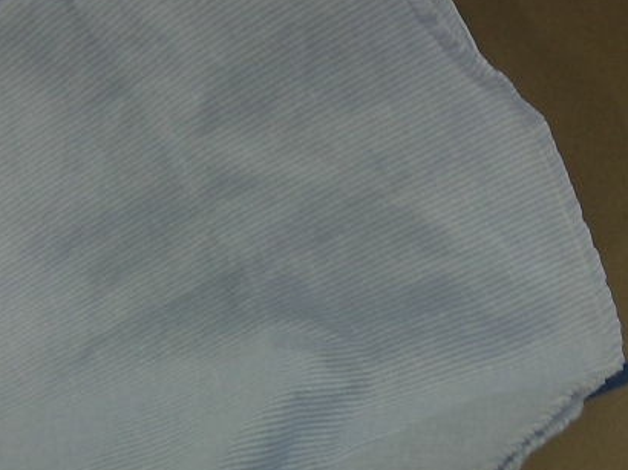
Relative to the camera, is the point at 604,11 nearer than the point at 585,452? yes
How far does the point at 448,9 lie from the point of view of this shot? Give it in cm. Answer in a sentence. From the lens, the point at 448,9 is about 27.1 centimeters away.
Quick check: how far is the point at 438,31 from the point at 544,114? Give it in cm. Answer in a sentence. As the crow flies, the point at 438,31 to the point at 544,114 is 5.5 centimeters.
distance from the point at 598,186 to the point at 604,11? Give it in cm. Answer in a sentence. In the real scene, the point at 598,186 and the point at 604,11 are separated by 6.8 centimeters, point to point.
